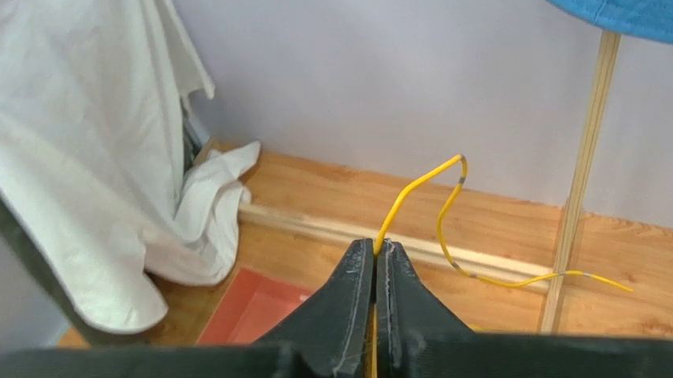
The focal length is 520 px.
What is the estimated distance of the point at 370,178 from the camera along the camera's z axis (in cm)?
80.8

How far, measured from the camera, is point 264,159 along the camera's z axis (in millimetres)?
888

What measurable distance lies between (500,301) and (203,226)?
1.356ft

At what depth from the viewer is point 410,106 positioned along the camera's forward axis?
2.209 feet

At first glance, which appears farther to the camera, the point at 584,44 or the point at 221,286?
the point at 221,286

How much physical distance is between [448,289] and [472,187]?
0.169 metres

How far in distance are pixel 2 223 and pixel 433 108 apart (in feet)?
1.561

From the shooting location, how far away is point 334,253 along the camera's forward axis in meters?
0.733

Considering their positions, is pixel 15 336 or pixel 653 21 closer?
pixel 653 21

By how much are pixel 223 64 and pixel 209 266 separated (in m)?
0.295

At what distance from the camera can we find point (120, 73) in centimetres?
64.5

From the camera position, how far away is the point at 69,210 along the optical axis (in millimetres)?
435

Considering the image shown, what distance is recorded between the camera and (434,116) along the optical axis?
0.668 metres

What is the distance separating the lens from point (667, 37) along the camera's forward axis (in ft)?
0.965

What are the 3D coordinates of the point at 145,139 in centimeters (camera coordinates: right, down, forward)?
(-25.6, -6.7, 71.6)

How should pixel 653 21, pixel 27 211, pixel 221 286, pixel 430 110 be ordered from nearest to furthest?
1. pixel 653 21
2. pixel 27 211
3. pixel 430 110
4. pixel 221 286

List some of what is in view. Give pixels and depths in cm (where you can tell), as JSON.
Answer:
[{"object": "single yellow cable", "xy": [408, 190]}, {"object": "wooden pole", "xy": [581, 183], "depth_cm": 44.7}]

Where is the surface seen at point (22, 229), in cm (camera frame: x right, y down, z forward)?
(-26.4, 3.4, 45.1)
